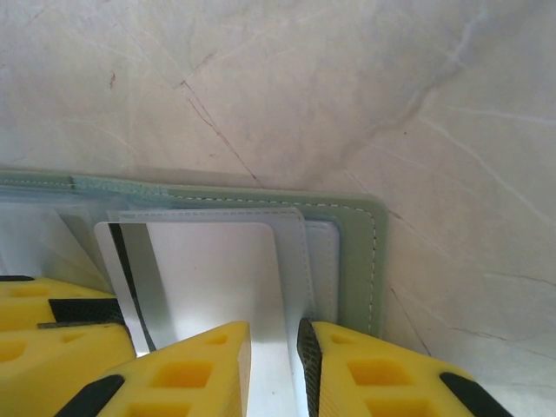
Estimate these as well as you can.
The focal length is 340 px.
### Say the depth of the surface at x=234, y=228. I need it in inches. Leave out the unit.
3.4

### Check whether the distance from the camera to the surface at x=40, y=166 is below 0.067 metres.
no

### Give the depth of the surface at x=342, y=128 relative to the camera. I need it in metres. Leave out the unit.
0.075

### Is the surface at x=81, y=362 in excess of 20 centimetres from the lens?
no

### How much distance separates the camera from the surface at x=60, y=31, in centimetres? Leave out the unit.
9.5

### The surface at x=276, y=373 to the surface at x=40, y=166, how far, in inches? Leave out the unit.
4.2

